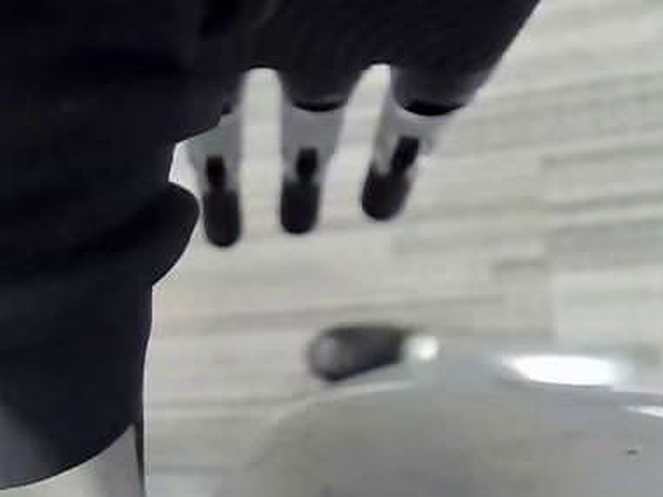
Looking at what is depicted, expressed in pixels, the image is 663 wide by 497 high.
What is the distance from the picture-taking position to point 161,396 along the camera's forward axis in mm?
596

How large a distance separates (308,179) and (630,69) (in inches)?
21.32

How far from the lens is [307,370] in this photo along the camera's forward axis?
58.5 cm

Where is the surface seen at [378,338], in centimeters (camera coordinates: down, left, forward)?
(9.9, -5.0, 58.1)

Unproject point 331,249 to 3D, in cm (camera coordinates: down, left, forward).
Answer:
(0.1, 0.1, 60.5)

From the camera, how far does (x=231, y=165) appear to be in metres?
0.158

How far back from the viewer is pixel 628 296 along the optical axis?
0.560m

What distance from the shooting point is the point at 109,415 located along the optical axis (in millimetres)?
70

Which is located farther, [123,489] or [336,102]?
[336,102]

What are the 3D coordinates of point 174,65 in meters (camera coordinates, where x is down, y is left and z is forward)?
(-0.018, 0.016, 0.052)

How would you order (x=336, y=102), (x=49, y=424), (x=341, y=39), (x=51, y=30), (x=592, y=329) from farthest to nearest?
(x=592, y=329), (x=336, y=102), (x=341, y=39), (x=49, y=424), (x=51, y=30)

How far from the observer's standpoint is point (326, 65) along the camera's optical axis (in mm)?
96

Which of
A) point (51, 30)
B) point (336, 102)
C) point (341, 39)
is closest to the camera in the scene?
point (51, 30)

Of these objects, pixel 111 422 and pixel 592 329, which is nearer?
pixel 111 422

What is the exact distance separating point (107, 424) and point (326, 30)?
67 mm

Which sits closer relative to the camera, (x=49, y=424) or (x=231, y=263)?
(x=49, y=424)

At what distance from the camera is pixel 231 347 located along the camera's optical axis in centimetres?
59.8

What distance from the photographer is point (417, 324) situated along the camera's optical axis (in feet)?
1.905

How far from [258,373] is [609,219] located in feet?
1.308

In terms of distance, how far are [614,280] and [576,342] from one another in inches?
2.80

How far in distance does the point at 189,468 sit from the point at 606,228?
0.514 metres

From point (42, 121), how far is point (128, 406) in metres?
0.045

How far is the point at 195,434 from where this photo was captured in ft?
1.920
